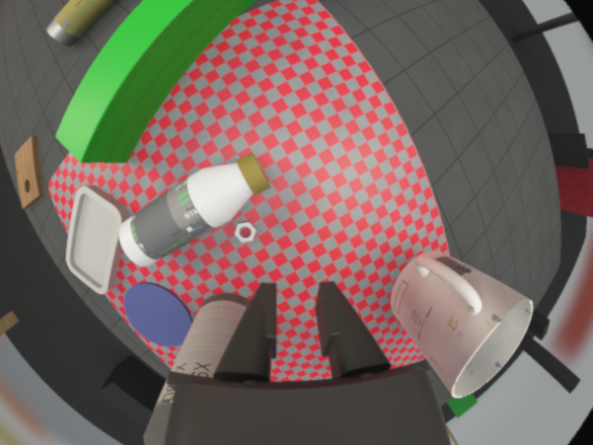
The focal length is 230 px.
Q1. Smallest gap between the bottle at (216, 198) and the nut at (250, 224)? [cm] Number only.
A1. 1

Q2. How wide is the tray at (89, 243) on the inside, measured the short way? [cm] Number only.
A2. 6

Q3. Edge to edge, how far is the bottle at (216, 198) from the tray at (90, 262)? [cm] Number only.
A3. 1

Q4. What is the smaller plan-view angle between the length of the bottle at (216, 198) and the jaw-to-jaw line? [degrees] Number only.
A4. 28

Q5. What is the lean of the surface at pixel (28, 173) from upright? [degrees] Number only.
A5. 90

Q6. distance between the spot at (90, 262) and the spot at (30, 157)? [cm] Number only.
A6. 17

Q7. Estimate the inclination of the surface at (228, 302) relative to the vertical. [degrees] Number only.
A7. 1

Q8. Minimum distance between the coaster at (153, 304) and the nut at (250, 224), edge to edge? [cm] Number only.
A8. 10

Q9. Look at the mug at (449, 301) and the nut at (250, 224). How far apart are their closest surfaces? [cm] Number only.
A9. 14

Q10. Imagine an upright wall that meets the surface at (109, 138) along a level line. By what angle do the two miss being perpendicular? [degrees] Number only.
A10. 90

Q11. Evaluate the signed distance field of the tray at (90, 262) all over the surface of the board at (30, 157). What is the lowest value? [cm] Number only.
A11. 8

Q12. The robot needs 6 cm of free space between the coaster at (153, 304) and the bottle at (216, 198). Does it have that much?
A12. no

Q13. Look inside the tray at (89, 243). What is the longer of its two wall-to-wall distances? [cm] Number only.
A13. 10

